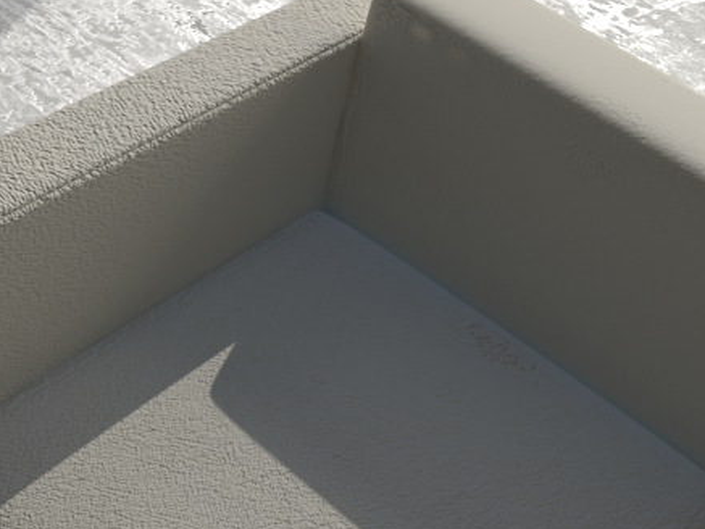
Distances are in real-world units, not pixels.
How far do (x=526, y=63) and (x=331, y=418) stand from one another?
39 centimetres

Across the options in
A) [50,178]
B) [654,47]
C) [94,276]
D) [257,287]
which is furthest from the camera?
[654,47]

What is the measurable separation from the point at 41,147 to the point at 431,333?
46 cm

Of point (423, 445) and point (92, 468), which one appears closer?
point (92, 468)

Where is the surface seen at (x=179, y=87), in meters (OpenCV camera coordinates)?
(-0.16, -0.17, 1.36)

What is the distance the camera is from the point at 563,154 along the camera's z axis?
138 centimetres

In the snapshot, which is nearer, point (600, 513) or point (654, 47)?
point (600, 513)

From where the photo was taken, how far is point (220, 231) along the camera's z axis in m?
1.48

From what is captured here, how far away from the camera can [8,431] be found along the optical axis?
1.29 metres

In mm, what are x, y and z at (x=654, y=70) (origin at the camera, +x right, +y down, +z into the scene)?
(301, -194, 1434)

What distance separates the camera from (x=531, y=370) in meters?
1.48

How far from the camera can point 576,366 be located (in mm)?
1491

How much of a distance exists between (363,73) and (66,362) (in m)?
0.43

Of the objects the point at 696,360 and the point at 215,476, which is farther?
the point at 696,360

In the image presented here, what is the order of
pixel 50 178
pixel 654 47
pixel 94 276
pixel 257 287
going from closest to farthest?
pixel 50 178
pixel 94 276
pixel 257 287
pixel 654 47

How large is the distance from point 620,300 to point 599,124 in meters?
0.18

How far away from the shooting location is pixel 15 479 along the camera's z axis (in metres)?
1.25

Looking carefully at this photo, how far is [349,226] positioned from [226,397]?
32cm

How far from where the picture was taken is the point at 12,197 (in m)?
1.20

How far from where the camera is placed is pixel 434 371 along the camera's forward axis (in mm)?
1445

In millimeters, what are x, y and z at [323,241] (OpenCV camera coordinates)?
(-32, -26, 1574)

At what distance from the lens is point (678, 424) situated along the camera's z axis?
144 cm

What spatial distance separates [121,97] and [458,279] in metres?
0.43
